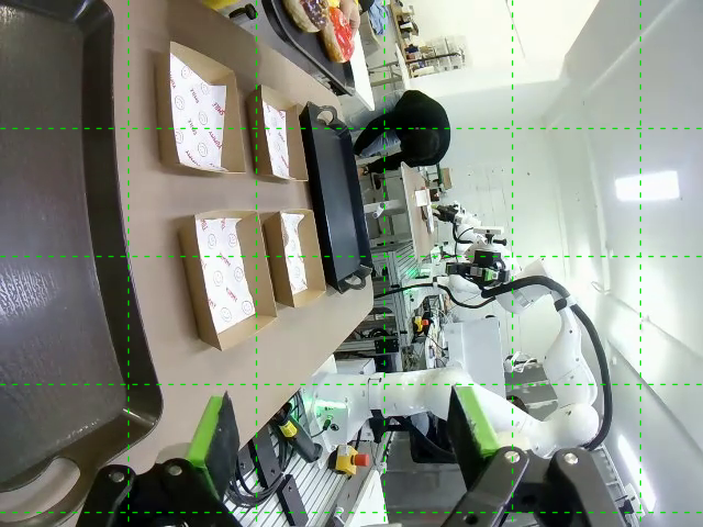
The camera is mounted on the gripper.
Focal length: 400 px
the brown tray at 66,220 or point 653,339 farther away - point 653,339
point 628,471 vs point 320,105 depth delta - 169.7 cm
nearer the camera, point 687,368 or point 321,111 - point 321,111
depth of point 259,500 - 65.4 cm
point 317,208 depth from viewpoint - 74.8 cm
